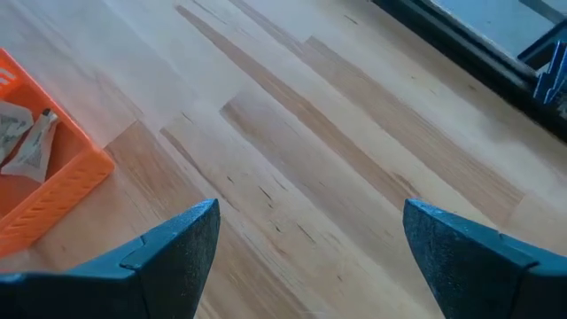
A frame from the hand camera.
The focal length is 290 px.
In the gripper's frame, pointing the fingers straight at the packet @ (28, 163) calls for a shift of 213mm left and 24mm down.
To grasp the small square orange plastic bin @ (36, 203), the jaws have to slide left.
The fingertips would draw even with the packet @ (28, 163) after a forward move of 111mm.
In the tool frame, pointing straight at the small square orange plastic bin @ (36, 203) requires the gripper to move down.
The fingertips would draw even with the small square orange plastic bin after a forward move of 62mm.
